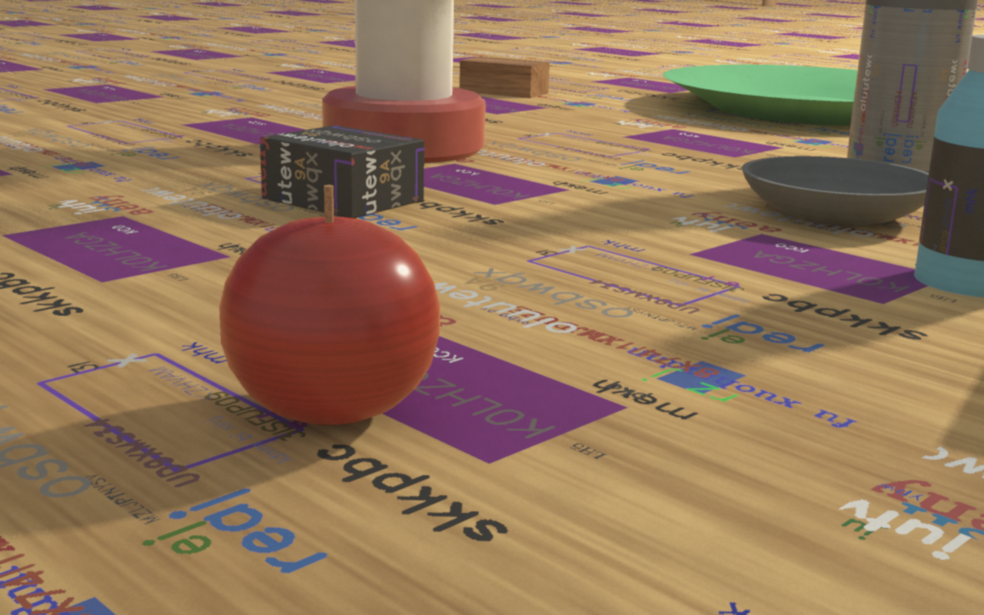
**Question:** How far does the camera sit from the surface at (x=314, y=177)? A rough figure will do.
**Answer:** 58 cm

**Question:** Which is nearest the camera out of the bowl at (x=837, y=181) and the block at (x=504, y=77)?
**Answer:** the bowl

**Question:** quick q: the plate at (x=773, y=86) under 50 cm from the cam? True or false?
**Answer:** false

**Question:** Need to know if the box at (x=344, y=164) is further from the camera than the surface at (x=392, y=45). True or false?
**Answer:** false

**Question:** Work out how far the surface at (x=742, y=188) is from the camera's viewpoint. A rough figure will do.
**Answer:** 66 cm

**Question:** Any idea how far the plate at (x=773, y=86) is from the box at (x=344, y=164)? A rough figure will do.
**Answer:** 58 cm

